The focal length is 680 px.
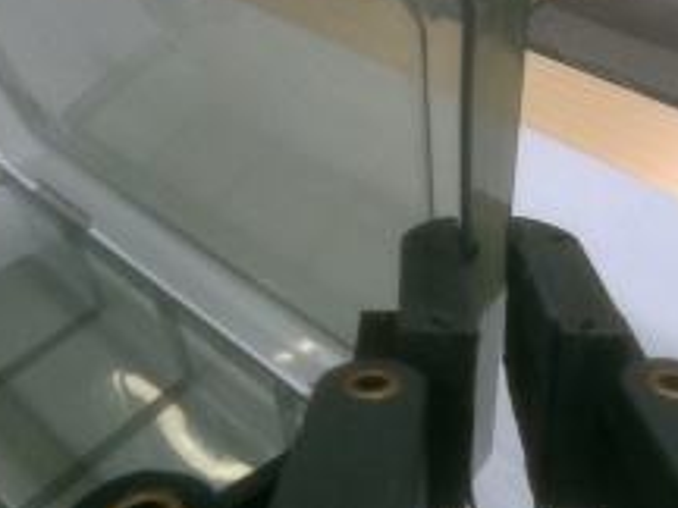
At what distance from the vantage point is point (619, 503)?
7.3 centimetres

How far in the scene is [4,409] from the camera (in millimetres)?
228

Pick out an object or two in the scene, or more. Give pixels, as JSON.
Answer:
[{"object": "lid", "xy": [227, 73]}]

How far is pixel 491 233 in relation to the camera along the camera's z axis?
106 mm

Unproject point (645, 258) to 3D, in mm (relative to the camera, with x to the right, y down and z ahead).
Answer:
(121, 2, 257)

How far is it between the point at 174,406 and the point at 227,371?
30 millimetres

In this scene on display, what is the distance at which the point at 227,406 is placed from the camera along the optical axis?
0.216 m

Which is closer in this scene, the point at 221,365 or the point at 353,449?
the point at 353,449

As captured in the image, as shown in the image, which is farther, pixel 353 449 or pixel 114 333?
pixel 114 333

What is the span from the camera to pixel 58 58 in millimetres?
221

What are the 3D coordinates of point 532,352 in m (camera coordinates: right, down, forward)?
(0.025, 0.013, 0.086)

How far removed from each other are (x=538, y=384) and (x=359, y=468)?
0.106 feet

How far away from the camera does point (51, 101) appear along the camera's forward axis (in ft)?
0.812

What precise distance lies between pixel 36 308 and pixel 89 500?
8.28 inches

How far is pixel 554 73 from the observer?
1.292ft

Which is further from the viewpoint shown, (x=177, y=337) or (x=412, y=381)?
(x=177, y=337)

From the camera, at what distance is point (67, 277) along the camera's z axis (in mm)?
261
